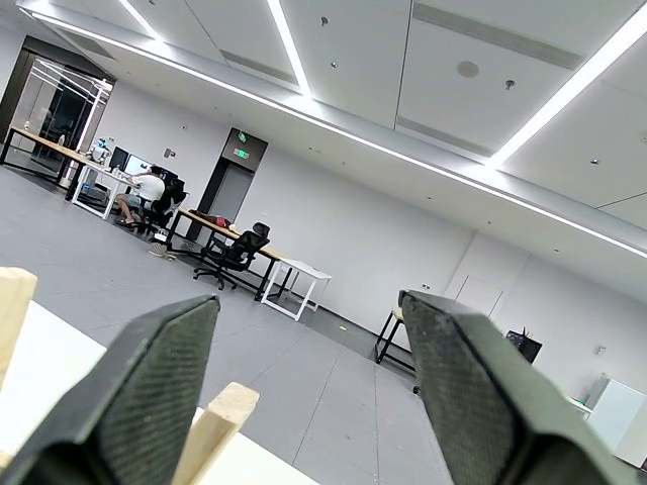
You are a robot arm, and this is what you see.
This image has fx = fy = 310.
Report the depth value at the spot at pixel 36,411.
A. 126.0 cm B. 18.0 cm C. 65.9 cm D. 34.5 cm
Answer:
D
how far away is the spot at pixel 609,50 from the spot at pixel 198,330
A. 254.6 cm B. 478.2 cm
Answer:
A
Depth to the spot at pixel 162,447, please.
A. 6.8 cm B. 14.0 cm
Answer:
A
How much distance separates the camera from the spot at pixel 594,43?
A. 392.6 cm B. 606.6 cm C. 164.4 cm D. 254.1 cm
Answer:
C
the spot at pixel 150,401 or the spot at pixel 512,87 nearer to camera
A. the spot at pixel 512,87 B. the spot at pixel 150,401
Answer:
B
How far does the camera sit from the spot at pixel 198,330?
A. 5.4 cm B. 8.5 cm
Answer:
B
